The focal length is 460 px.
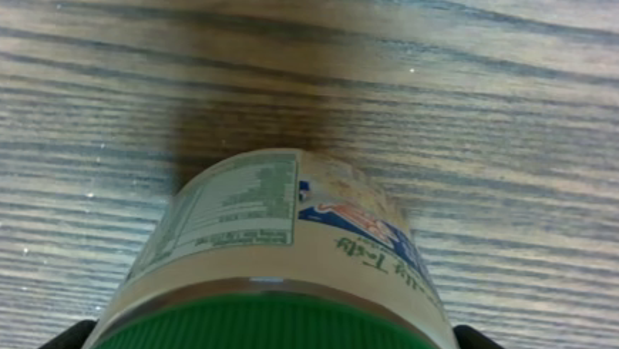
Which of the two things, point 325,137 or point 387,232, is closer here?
point 387,232

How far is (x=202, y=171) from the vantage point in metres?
0.118

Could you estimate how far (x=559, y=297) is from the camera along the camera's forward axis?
0.133 m

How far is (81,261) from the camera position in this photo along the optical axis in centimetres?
12.8

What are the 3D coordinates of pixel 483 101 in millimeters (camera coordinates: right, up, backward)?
(41, 17, -113)

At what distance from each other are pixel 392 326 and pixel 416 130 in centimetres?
6.3

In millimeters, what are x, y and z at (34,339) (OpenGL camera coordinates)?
(-86, -52, -138)

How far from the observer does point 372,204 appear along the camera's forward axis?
0.098m

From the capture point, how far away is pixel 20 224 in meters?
0.123

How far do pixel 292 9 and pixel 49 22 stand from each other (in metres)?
0.057

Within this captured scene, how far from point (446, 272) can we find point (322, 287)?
0.077 metres

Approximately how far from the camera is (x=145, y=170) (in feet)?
0.386

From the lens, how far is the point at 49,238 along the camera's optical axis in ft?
0.410

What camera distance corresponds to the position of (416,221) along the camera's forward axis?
124 millimetres

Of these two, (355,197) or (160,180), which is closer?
(355,197)

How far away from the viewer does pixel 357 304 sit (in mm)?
62

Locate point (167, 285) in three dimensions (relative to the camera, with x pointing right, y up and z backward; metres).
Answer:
(-0.020, -0.016, -0.065)

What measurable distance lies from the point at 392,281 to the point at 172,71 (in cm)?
7.1

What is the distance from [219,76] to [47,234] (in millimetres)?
67
